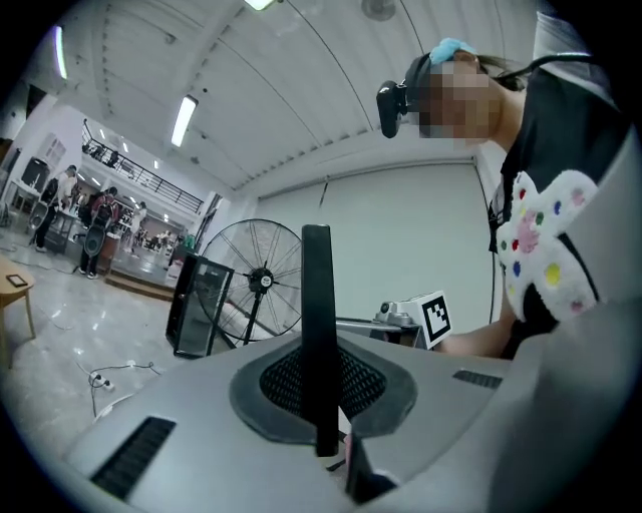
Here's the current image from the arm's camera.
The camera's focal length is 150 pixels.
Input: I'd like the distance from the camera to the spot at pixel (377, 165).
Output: 1.59 metres
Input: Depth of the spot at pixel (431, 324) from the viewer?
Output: 0.16 metres
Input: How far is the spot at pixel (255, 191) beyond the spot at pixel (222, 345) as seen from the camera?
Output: 1.12 metres
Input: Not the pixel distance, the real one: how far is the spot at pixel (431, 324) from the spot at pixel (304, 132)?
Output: 2.26 metres
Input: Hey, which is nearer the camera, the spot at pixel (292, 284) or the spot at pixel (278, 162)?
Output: the spot at pixel (292, 284)
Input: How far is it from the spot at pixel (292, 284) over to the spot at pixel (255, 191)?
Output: 2.59 metres
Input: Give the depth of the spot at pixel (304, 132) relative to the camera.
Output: 1.63 metres
